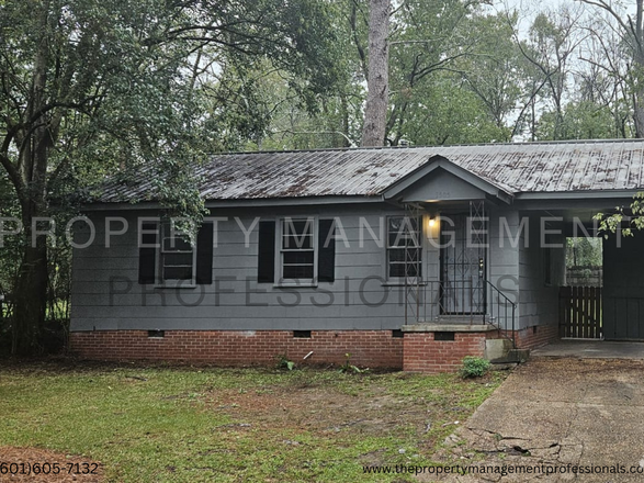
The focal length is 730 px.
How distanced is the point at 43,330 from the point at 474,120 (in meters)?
18.6

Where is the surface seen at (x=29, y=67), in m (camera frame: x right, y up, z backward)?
(-6.51, 3.86, -16.18)

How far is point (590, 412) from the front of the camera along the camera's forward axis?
8324 millimetres

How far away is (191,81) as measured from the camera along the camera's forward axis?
605 inches

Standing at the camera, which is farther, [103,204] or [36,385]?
[103,204]

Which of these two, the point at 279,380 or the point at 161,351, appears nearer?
the point at 279,380

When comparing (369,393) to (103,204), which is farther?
(103,204)

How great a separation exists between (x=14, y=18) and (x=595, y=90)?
93.5 feet

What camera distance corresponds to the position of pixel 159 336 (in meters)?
14.8

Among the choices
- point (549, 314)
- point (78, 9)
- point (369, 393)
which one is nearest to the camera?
point (369, 393)

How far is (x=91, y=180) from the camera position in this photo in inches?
613

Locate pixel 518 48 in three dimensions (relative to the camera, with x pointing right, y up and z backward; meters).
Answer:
(9.04, 8.86, -33.79)

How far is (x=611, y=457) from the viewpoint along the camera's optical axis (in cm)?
669

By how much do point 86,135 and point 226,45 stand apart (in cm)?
544

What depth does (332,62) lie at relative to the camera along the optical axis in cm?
1758

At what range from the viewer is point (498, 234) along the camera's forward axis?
12.8 m

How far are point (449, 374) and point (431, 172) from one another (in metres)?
3.31

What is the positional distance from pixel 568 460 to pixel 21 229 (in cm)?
1185

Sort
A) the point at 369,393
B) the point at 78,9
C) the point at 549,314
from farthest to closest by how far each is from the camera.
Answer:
the point at 549,314 → the point at 78,9 → the point at 369,393

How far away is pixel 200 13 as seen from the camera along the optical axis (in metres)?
17.0

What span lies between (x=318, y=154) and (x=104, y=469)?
11.4m

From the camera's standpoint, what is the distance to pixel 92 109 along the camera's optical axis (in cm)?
1429

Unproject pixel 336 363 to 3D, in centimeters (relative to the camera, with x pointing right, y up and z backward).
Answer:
(27, -230, -1378)
